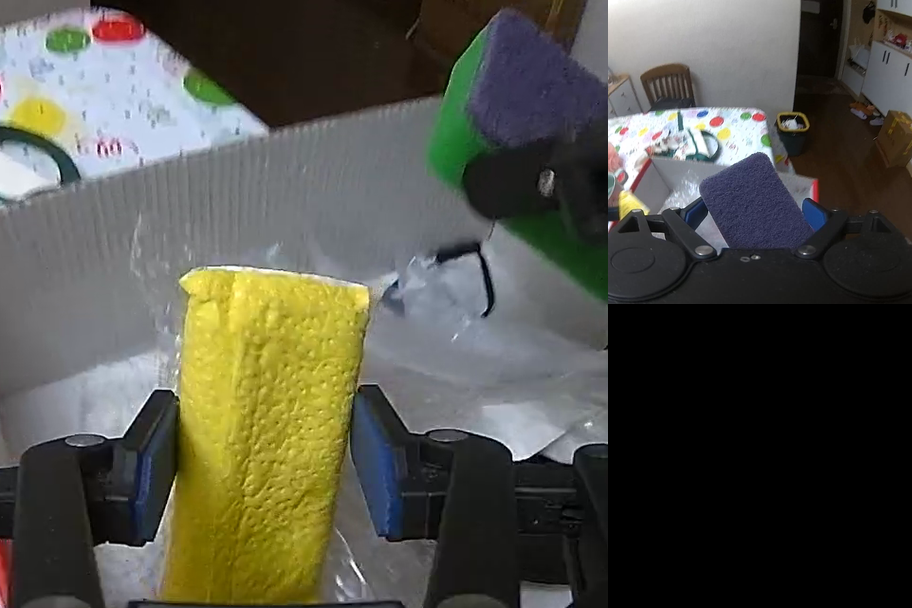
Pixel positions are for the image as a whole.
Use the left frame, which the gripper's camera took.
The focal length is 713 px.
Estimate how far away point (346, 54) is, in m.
1.848
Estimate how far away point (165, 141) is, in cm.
42.2
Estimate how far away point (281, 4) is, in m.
2.029
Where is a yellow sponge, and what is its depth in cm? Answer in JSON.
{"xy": [269, 420], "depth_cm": 12.7}
